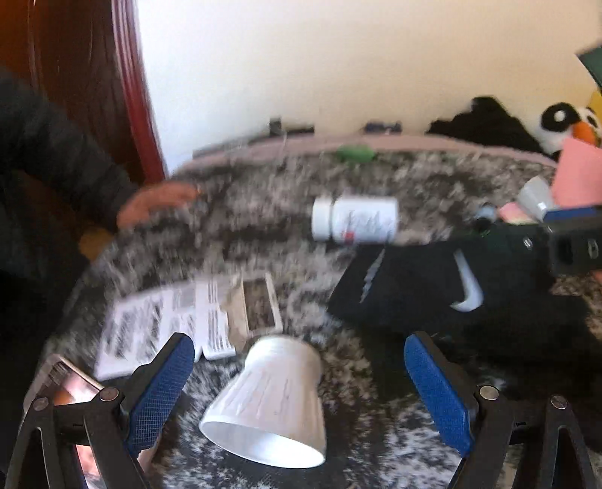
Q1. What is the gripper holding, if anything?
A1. The gripper is not holding anything.

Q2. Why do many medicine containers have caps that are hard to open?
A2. They are made that way to keep young children from getting to the medicine.

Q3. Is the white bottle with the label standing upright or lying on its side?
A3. It is lying on its side.

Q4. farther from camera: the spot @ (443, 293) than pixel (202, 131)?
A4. No

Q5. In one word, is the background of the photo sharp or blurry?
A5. Blurry

